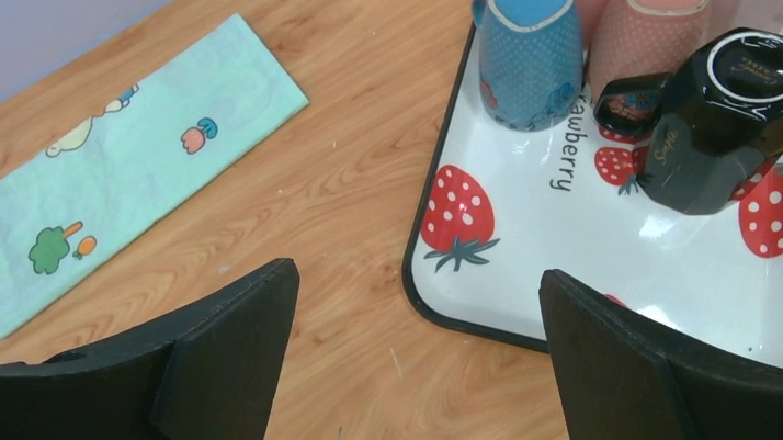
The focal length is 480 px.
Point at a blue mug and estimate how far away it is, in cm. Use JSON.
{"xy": [525, 18], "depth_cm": 30.6}
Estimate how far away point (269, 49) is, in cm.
48.5
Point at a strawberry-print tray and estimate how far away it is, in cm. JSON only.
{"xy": [525, 212], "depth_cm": 36.8}
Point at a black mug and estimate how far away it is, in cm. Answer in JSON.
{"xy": [726, 110], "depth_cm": 25.2}
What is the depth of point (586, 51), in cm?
37.3
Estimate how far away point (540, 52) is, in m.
0.31
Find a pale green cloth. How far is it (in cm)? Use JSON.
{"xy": [112, 177], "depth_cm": 46.1}
